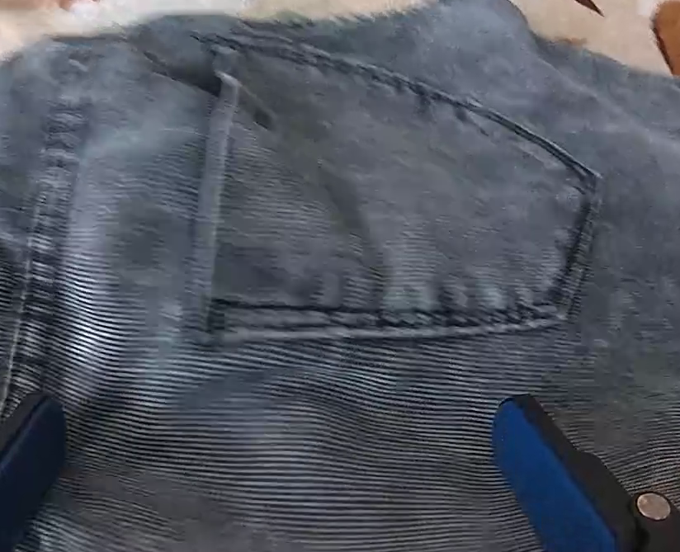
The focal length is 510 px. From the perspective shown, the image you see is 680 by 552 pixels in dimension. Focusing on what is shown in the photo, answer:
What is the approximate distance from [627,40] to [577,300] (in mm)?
241

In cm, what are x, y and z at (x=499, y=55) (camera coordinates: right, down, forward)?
(7.0, -9.2, 19.3)

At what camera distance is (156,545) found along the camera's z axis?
88mm

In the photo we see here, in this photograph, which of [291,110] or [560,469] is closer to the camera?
[560,469]

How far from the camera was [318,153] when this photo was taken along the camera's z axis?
0.440ft

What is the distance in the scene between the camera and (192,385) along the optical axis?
0.354 feet

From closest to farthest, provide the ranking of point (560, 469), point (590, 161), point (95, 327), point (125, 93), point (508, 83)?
point (560, 469) < point (95, 327) < point (125, 93) < point (590, 161) < point (508, 83)

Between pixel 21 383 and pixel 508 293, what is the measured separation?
0.124m

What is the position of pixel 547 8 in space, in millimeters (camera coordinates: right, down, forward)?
(139, -168, 274)

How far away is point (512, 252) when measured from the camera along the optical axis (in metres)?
0.136

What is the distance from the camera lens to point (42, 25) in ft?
0.788

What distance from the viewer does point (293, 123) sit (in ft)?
0.454

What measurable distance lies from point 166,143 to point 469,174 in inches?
3.45

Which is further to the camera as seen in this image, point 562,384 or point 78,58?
point 78,58

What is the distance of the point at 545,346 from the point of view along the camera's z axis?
0.126 metres

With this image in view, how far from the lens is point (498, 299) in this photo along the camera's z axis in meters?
0.128

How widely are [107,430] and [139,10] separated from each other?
249 mm

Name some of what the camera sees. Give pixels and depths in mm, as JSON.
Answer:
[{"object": "jeans", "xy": [360, 262], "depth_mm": 121}]
